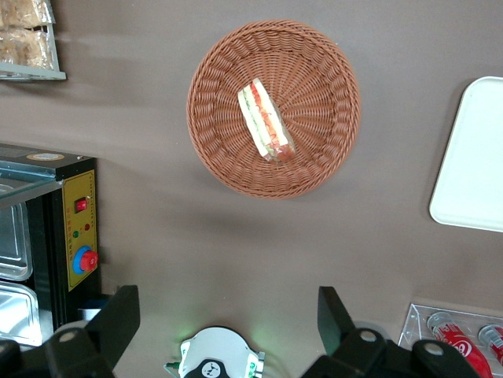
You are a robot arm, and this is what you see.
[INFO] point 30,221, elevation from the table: 0.132 m
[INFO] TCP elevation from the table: 0.449 m
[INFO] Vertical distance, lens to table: 0.589 m
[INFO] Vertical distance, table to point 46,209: 0.132 m
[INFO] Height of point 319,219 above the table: 0.000 m
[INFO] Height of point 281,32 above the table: 0.049 m
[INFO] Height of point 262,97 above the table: 0.072 m
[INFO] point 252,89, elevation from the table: 0.054 m
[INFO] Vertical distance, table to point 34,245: 0.134 m
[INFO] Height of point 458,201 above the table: 0.000 m
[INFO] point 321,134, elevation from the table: 0.015 m
